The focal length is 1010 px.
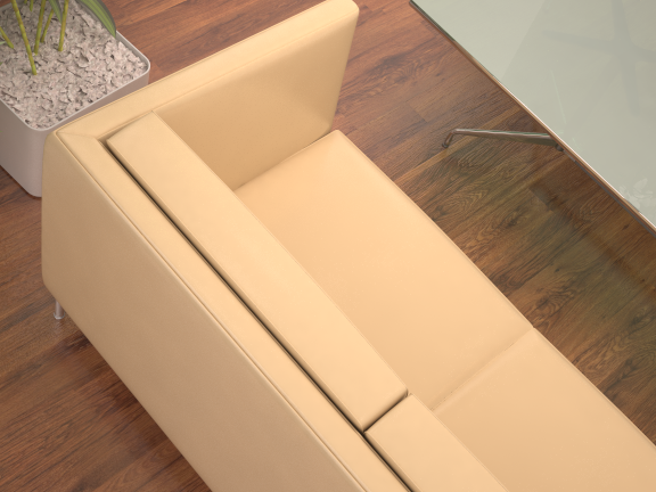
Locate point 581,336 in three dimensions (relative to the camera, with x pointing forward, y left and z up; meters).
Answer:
(3.10, -0.78, -0.28)

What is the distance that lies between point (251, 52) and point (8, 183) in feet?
3.27

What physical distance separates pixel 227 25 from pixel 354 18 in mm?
1085

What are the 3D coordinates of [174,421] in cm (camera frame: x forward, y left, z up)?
(232, 36, -41)

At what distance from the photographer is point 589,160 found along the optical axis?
2.73 metres

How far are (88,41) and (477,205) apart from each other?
1323 mm

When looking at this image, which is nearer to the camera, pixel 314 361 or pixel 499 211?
pixel 314 361

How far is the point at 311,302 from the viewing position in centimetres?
194

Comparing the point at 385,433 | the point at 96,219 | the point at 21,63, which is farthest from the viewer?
the point at 21,63

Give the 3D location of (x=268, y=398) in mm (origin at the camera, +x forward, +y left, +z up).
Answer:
(1884, 113, -287)

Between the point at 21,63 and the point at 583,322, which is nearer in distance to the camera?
the point at 21,63

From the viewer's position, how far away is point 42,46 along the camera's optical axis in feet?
9.36

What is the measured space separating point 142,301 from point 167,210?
22cm

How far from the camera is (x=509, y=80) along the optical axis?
2.83 m

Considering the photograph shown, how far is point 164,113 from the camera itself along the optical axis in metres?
2.19

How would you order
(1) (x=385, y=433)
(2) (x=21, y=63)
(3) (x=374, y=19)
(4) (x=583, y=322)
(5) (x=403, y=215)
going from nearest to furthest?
(1) (x=385, y=433), (5) (x=403, y=215), (2) (x=21, y=63), (4) (x=583, y=322), (3) (x=374, y=19)

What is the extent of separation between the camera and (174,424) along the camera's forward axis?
2327mm

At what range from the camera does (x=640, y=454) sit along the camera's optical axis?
94.7 inches

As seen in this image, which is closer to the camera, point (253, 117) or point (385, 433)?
point (385, 433)

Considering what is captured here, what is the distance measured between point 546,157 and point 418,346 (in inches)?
51.1

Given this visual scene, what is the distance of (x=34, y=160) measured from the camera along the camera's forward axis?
277 cm

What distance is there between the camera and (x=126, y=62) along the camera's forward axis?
2.89 metres

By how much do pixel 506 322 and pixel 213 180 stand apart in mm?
910
